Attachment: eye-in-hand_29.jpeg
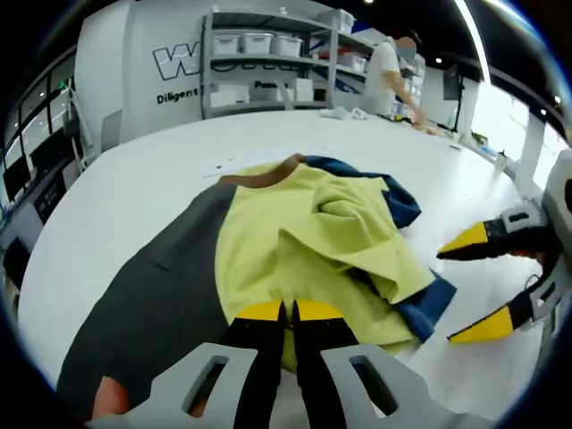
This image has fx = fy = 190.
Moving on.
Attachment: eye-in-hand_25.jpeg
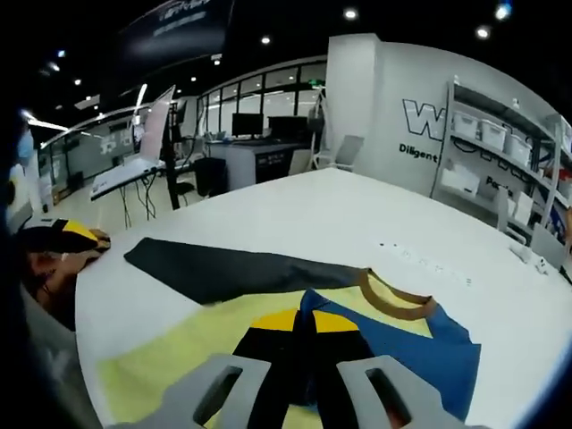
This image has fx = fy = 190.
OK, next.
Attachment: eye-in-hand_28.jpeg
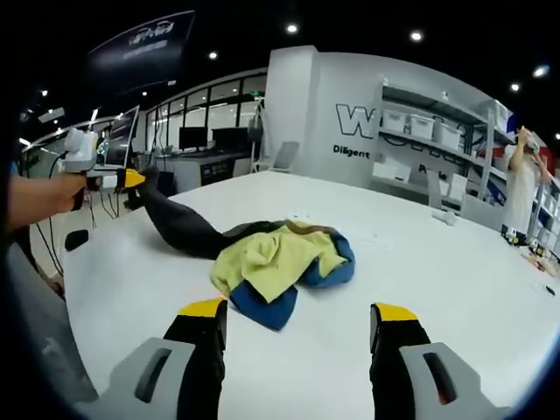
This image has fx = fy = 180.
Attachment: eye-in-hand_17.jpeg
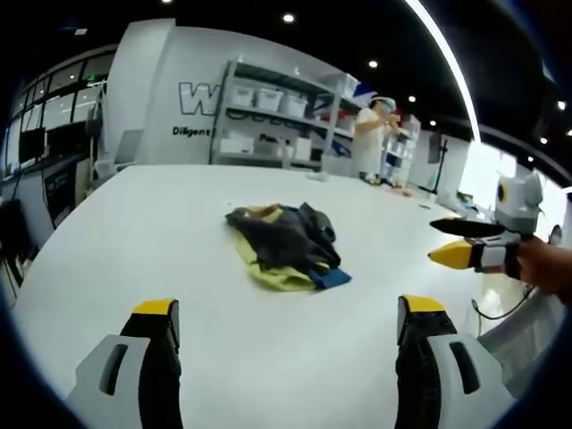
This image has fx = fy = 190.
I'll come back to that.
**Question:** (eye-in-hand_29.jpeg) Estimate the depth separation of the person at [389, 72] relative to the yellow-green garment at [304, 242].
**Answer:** about 858 millimetres

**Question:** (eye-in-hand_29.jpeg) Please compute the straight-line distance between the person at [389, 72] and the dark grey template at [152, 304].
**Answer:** about 1664 millimetres

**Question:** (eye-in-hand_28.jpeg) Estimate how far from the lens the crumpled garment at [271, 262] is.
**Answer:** about 273 millimetres

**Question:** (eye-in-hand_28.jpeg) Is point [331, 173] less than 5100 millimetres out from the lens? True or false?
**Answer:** true

